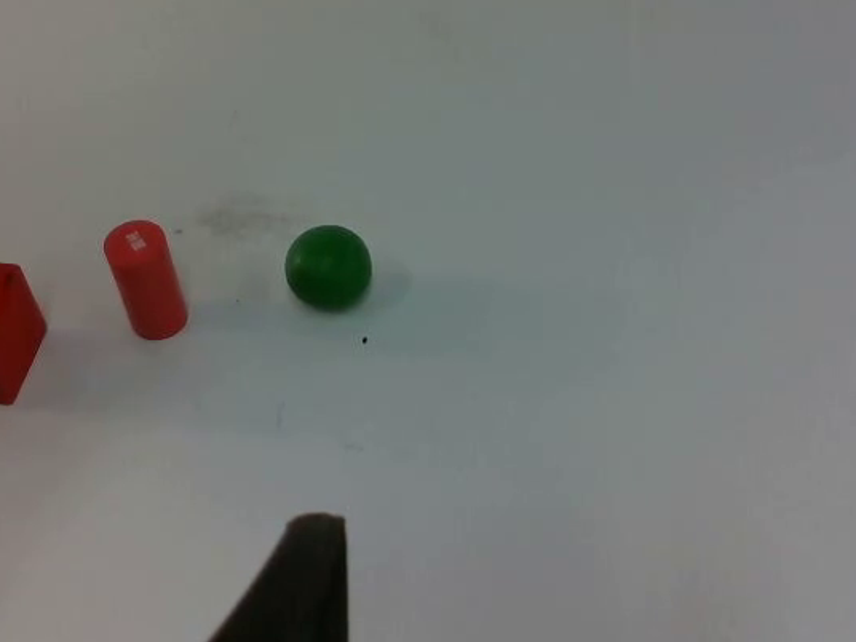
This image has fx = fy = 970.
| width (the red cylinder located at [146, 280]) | 0.03 m |
